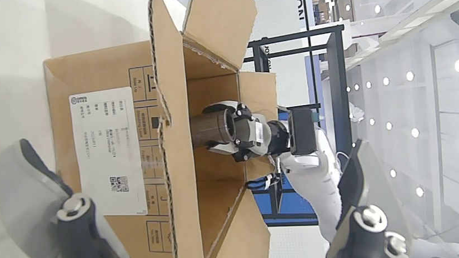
Physically, the white label @ <106, 143> is about 5.0 in in length.
The segment joining the box @ <121, 107> and the white label @ <106, 143> has a length of 1.6 in.
